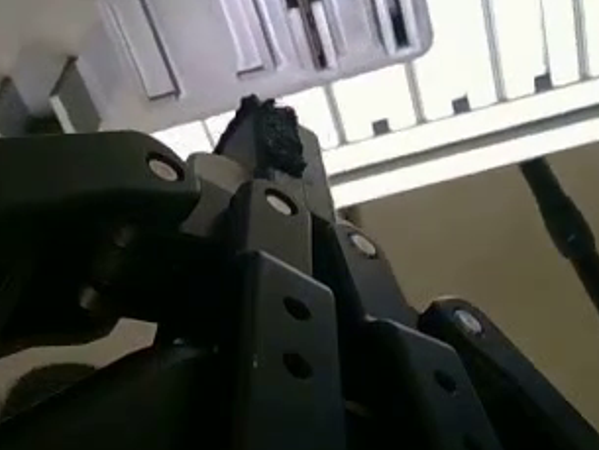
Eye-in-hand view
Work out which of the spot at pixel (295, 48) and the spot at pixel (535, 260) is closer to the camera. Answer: In the depth comparison of the spot at pixel (295, 48) and the spot at pixel (535, 260), the closer one is the spot at pixel (295, 48).
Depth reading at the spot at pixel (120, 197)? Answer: Judging by eye, the spot at pixel (120, 197) is 9.8 cm from the camera.
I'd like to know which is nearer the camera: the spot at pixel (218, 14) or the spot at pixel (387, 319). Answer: The spot at pixel (218, 14) and the spot at pixel (387, 319) differ in depth, and the closer of them is the spot at pixel (387, 319).
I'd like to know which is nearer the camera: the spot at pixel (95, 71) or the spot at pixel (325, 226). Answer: Comparing the spot at pixel (95, 71) and the spot at pixel (325, 226), the smaller distance from the camera belongs to the spot at pixel (325, 226).
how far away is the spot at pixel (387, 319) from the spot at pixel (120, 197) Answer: Between the spot at pixel (120, 197) and the spot at pixel (387, 319), the distance is 4.0 cm.
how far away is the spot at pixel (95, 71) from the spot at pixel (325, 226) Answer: Measured in 3D, the distance from the spot at pixel (325, 226) to the spot at pixel (95, 71) is 25.6 cm.
